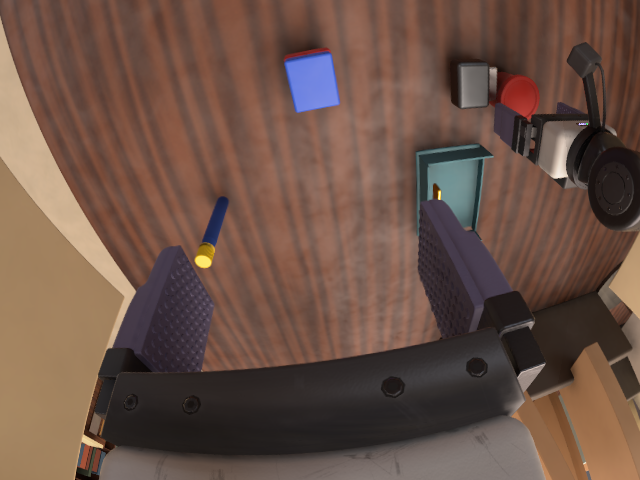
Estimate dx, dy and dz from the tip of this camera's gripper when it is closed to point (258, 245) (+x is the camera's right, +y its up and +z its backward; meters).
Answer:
(-0.092, -0.001, -0.378)

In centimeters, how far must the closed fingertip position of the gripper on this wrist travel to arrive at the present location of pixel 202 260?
25.3

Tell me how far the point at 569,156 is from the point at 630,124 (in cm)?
39.6

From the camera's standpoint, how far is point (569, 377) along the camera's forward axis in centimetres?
53.3

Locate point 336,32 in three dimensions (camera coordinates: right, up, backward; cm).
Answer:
(1.9, 24.0, -31.9)

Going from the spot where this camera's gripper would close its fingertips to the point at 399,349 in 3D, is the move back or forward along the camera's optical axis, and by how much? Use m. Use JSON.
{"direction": "back", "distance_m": 0.067}

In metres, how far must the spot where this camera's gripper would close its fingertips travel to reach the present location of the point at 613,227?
0.259

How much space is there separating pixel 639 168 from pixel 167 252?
1.031ft

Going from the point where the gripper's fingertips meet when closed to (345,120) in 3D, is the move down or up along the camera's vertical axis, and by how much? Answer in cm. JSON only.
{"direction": "up", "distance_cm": 16.0}

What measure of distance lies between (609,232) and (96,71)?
3.371 feet

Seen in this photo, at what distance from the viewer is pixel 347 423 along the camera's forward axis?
0.175ft

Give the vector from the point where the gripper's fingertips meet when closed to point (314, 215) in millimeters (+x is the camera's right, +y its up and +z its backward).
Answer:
(-2, 44, -348)

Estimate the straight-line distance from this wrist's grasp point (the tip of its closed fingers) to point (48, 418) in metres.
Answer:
0.248

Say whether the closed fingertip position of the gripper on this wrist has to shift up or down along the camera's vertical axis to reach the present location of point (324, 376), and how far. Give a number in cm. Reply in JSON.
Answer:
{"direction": "down", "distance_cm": 2.0}

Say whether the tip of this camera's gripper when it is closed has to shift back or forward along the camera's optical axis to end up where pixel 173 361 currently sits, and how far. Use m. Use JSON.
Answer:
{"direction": "back", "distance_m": 0.033}

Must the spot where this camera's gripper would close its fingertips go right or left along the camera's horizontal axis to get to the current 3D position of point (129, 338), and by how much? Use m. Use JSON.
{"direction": "left", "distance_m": 0.053}

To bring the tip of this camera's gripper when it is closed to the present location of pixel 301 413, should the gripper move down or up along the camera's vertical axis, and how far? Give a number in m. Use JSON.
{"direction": "down", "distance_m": 0.026}

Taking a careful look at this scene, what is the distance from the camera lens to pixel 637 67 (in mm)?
306

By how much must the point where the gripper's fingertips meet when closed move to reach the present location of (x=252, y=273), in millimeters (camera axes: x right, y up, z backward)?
(-111, -50, -416)

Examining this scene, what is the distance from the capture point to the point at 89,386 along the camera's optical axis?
0.217 m
